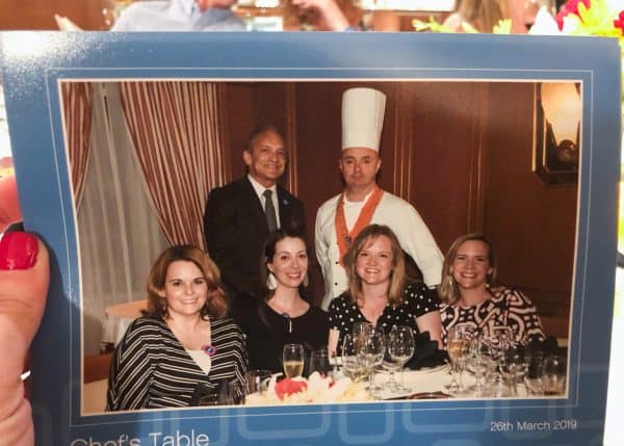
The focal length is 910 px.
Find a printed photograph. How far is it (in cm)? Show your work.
Pixel: (322, 241)
Edges: (81, 245), (572, 237)
Apparent size = √((572 − 81)² + (245 − 237)²) = 491 px
True size ≈ 16.5 cm
Distance from the camera = focal length × true size / apparent size = 910 × 16.5 / 491 = 30.6 cm
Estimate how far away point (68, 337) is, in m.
0.298
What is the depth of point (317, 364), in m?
0.307
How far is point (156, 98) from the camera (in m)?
0.294
